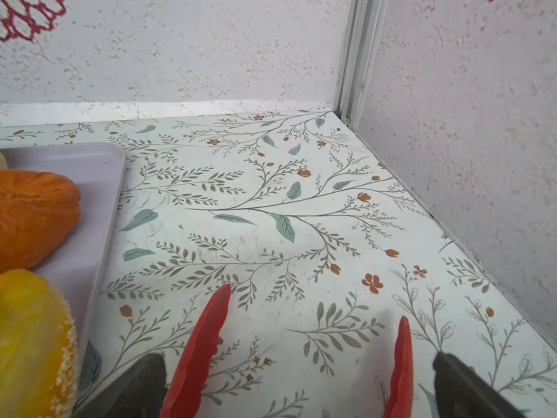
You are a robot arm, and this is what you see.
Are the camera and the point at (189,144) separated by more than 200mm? yep
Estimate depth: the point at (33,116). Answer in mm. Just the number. 412
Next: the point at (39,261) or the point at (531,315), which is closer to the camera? point at (39,261)
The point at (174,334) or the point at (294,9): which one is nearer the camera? point at (174,334)
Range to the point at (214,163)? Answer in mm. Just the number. 336
